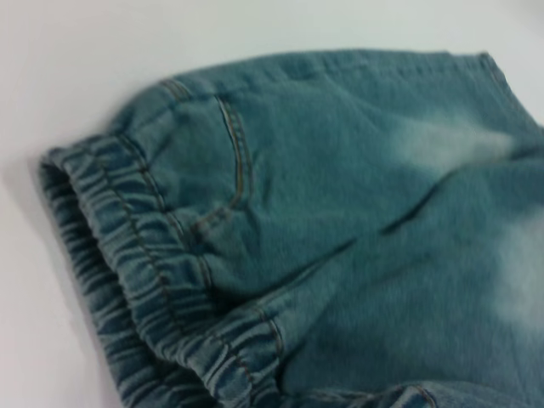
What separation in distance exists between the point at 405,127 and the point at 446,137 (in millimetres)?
46

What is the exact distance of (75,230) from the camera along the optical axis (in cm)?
21.3

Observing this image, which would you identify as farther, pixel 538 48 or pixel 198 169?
pixel 538 48

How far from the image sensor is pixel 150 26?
0.300m

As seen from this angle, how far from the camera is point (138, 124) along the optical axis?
24.9cm

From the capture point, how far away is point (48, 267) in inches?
8.13

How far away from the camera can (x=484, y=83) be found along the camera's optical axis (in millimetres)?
516

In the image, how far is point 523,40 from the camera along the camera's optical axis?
62.8cm

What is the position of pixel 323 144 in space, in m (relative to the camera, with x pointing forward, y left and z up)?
(0.324, -0.036, 0.039)

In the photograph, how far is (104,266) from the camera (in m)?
0.209

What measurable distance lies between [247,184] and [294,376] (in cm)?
9.9

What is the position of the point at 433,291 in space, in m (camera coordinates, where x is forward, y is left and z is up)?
(0.297, -0.095, -0.049)

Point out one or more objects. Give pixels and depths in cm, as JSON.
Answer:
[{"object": "waist", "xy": [127, 281], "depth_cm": 20.3}]

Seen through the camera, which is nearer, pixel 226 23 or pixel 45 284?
pixel 45 284

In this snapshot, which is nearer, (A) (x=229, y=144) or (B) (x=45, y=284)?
(B) (x=45, y=284)

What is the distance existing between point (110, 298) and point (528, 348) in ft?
0.838

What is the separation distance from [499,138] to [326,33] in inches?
7.41

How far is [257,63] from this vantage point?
12.96 inches
